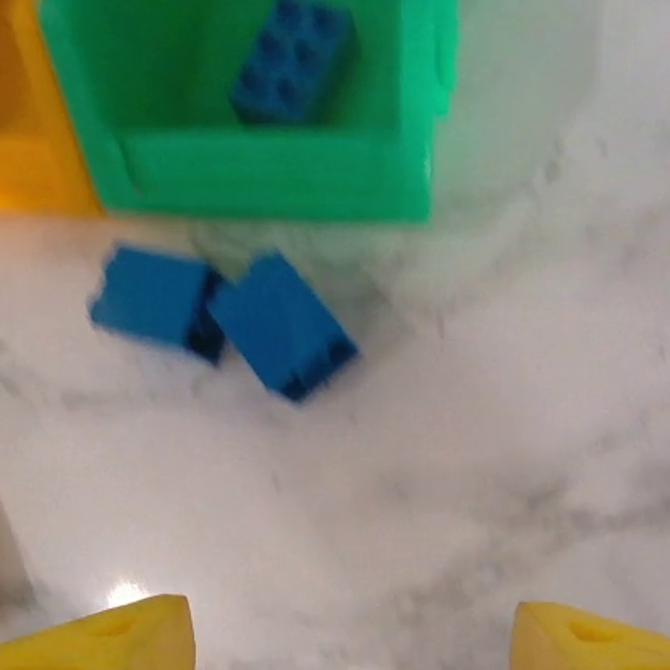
[request] To move the green plastic bin seen at (146, 62) onto the spot where the blue lego seen at (272, 316) is, which way and how far in camera left/right, up/down and forward/back? Use mm.
[reply] 51 millimetres to the right / 99 millimetres down / 29 millimetres back
[request] The small blue studded plastic brick seen at (296, 62) is fixed in place; which horizontal direction should the green plastic bin seen at (146, 62) be shifted to reach it?
[reply] right
[request] Please state whether the small blue studded plastic brick seen at (296, 62) is down or up from the blue lego seen at (272, 316) in the image frame.
[reply] up
